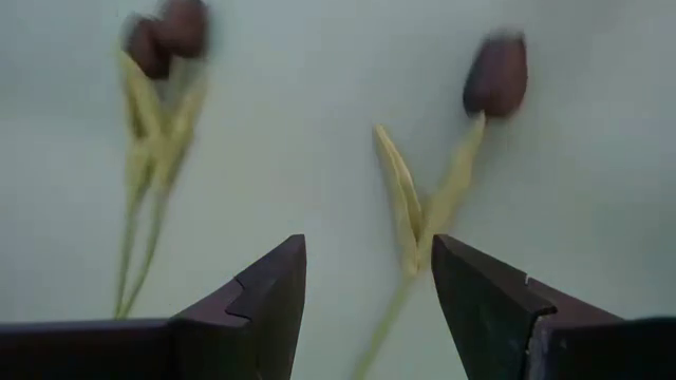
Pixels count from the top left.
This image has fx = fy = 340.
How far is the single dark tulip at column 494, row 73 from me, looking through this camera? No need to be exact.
0.18 metres
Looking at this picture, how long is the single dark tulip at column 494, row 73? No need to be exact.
0.04 metres
